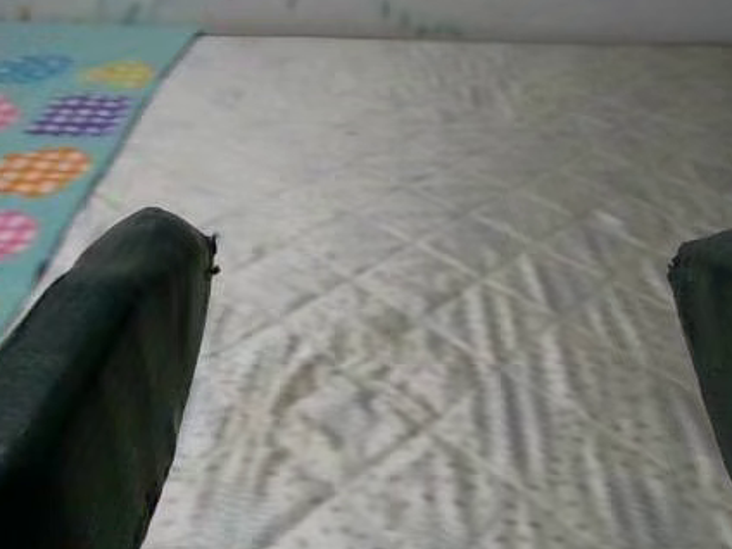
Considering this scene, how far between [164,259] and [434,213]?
31.02 inches

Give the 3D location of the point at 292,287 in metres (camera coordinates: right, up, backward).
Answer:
(-0.076, -0.013, -0.744)

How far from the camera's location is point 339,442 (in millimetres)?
581

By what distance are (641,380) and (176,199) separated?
1.885ft

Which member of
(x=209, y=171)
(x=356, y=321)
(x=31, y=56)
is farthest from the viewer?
(x=31, y=56)

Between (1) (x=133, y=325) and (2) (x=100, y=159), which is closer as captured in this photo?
(1) (x=133, y=325)

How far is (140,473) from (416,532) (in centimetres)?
47.0

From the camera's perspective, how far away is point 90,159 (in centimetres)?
96.4

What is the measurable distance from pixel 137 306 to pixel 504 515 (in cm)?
50.0

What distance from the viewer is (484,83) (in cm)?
120.9

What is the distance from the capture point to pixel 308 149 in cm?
99.6

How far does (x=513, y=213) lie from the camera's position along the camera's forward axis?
86.5 centimetres

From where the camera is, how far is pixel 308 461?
56.8 centimetres

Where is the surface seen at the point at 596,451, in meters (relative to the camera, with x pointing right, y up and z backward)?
(0.185, -0.141, -0.574)

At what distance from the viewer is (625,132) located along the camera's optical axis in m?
1.057

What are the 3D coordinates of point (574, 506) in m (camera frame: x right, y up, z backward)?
(0.154, -0.171, -0.533)

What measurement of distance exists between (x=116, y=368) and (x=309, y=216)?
78.8cm

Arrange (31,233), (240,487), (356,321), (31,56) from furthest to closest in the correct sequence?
(31,56), (31,233), (356,321), (240,487)

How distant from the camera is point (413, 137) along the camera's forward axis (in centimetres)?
103.1

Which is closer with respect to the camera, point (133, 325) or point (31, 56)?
point (133, 325)

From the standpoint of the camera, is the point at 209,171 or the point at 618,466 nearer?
the point at 618,466

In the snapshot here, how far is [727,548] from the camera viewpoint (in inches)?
20.00

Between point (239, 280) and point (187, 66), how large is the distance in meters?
0.644
